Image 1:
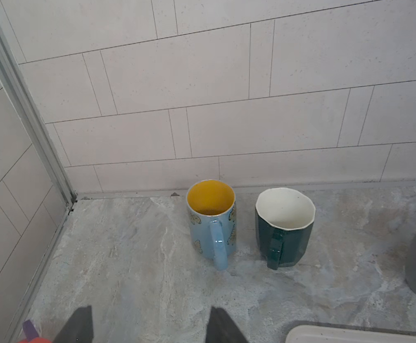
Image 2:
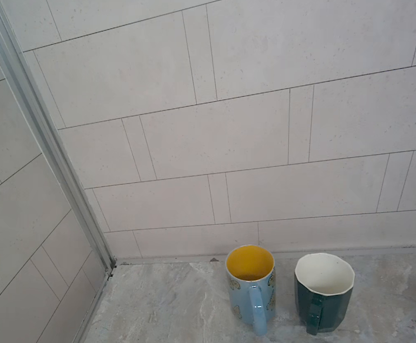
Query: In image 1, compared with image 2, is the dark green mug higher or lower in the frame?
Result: Higher
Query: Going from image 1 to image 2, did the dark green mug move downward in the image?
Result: Yes
